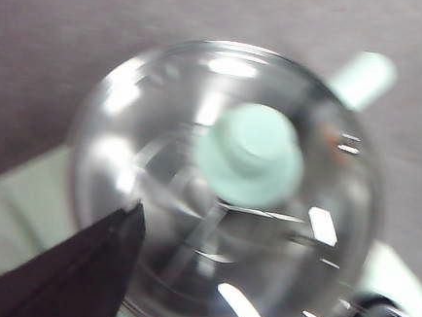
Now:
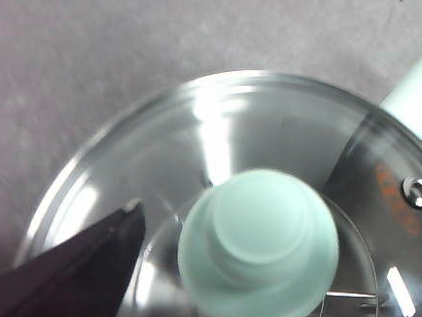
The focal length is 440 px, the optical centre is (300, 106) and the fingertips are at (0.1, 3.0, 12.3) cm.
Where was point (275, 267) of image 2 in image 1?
[270, 164]
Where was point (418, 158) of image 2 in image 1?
[352, 124]
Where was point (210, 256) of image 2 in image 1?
[223, 155]
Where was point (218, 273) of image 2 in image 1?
[225, 168]
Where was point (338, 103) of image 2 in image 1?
[299, 78]
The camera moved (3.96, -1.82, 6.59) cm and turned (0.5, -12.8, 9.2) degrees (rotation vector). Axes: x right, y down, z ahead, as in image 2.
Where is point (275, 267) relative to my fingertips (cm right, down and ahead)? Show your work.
In image 1: (270, 164)
Lens distortion: small
With the camera's turn undone = (270, 164) rotated by (-0.5, 12.8, -9.2) degrees = (379, 165)
Disparity in x = 379 - 275 = 104 px
Pixels from centre = 379 - 300 = 79 px
Depth = (focal length * move right - pixels from centre * move ahead) / disparity = (440 * 3.96 - 79 * 6.59) / 104 = (1742.4 - 520.61) / 104 = 1221.79 / 104 = 11.7 cm
Right of the camera = (x - centre x) * depth / focal length = (275 - 300) * 11.7 / 440 = -0.7 cm
Down from the camera = (y - centre y) * depth / focal length = (267 - 106) * 11.7 / 440 = 4.3 cm
From the fingertips = (right, down, depth) - fingertips = (-0.7, 4.3, 11.7) - (0.1, 3.0, 12.3) = (-0.8, 1.3, -0.6) cm
Between the fingers? maybe
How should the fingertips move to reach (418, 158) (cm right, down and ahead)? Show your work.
In image 1: (352, 124)
Lens distortion: small
With the camera's turn undone = (352, 124) rotated by (-0.5, 12.8, -9.2) degrees = (458, 112)
Disparity in y = 112 - 158 = -46 px
Pixels from centre = 112 - 106 = 6 px
Depth = (focal length * move down - pixels from centre * move ahead) / disparity = (440 * (-1.82) - 6 * 6.59) / (-46) = (-800.8 - 39.54) / (-46) = -840.34 / (-46) = 18.3 cm
Right of the camera = (x - centre x) * depth / focal length = (418 - 300) * 18.3 / 440 = 4.9 cm
Down from the camera = (y - centre y) * depth / focal length = (158 - 106) * 18.3 / 440 = 2.2 cm
From the fingertips = (right, down, depth) - fingertips = (4.9, 2.2, 18.3) - (0.1, 3.0, 12.3) = (4.8, -0.8, 6.0) cm
Between the fingers? no
